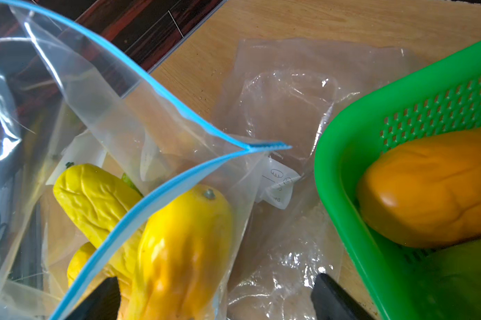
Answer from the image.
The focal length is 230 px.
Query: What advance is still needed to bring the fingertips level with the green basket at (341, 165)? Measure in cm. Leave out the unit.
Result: 9.6
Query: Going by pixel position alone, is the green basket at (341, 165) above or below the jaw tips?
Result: above
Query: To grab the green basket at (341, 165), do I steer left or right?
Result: right
